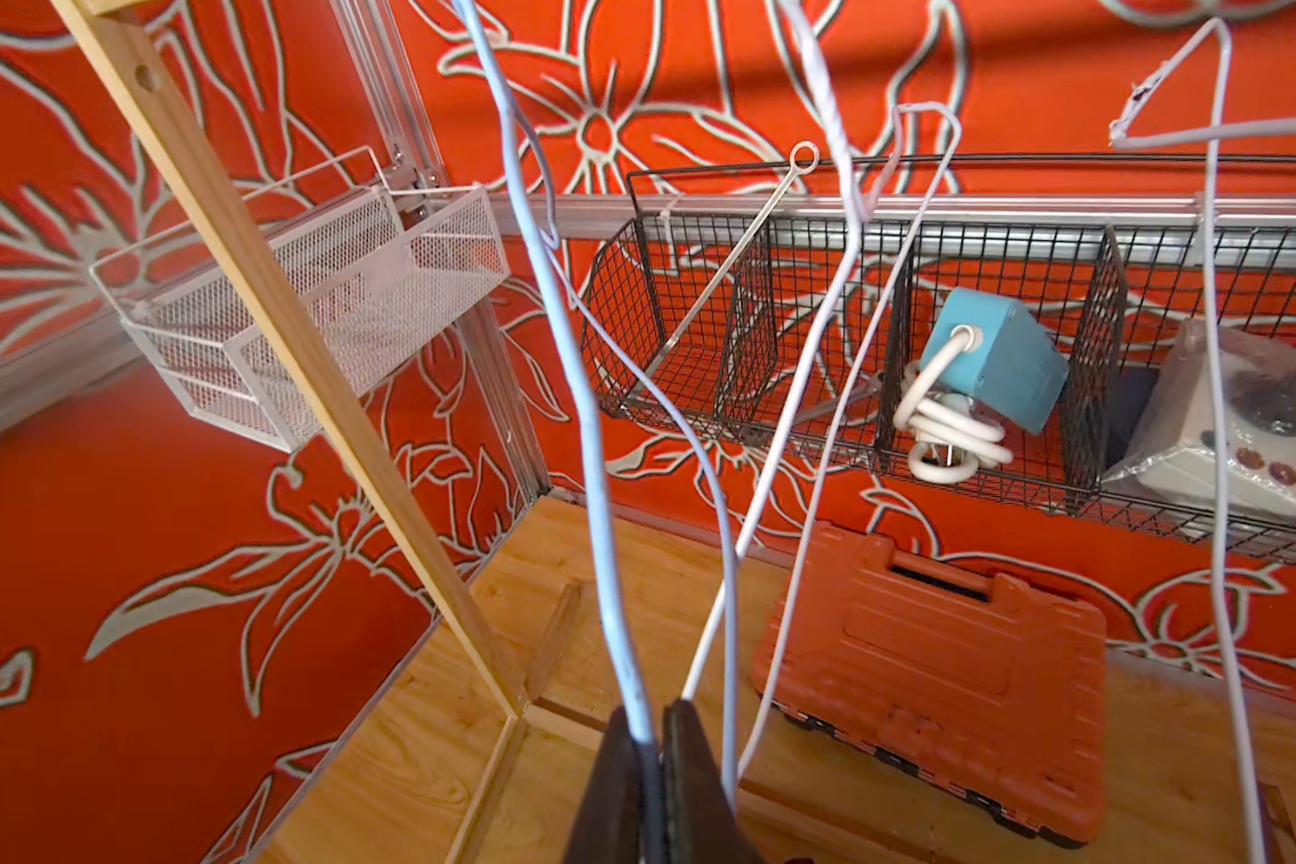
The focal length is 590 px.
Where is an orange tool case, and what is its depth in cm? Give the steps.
Position in the image: (948, 666)
Edge pixels: (925, 780), (987, 577)
Size in pixels = √((987 - 925)² + (780 - 577)²) = 212 px
Actual size ≈ 18.8 cm
Depth = focal length × actual size / size in pixels = 590 × 18.8 / 212 = 52.3 cm
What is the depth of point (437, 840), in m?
0.521
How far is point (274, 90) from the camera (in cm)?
50.0
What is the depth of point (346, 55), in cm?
54.8
